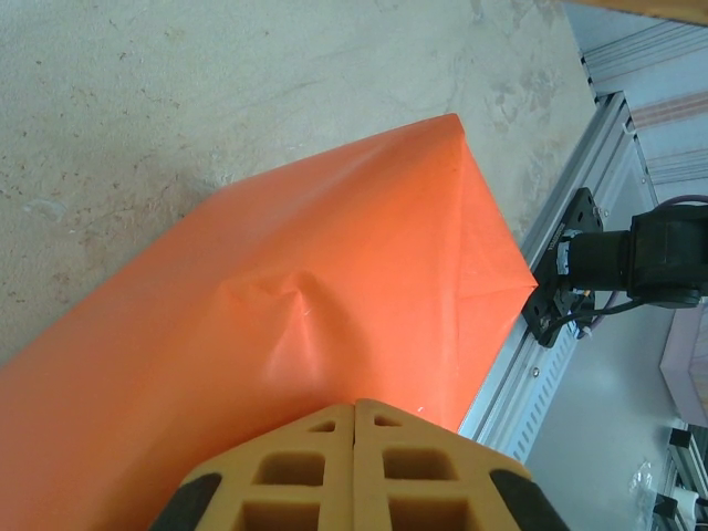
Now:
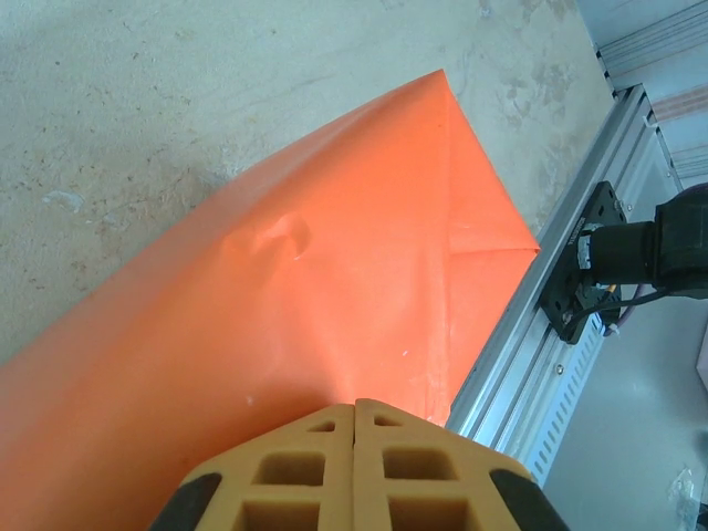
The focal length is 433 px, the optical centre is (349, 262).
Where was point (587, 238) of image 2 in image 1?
[567, 244]
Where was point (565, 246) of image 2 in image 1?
[545, 251]
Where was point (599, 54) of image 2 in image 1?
[583, 60]
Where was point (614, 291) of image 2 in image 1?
[589, 295]
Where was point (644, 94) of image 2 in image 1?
[624, 101]
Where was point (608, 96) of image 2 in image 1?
[591, 102]
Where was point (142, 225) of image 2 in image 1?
[128, 234]
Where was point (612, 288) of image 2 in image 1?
[587, 292]
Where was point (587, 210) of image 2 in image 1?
[567, 216]
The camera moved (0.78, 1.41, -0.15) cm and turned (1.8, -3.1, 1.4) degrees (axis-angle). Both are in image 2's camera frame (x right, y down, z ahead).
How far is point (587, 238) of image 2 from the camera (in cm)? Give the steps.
Same point in image 1: (567, 244)
Lens distortion: small
With the camera's turn undone = (567, 244) rotated by (-1.8, 3.1, -1.4) degrees = (597, 252)
Disparity in y = 252 - 238 = 14 px
Pixels from centre = 252 - 262 = -10 px
Depth = (focal length · move down - pixels from centre · move ahead) / disparity = (433 · 1.41 - (-10) · (-0.15)) / 14 = (610.53 - 1.5) / 14 = 609.03 / 14 = 43.5 cm
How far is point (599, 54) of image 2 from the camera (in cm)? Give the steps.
Same point in image 1: (583, 60)
Lens distortion: small
With the camera's turn undone = (583, 60) rotated by (-1.8, 3.1, -1.4) degrees = (606, 64)
Disparity in y = 64 - 54 = 10 px
Pixels from centre = 64 - 262 = -198 px
Depth = (focal length · move down - pixels from centre · move ahead) / disparity = (433 · 1.41 - (-198) · (-0.15)) / 10 = (610.53 - 29.7) / 10 = 580.83 / 10 = 58.1 cm
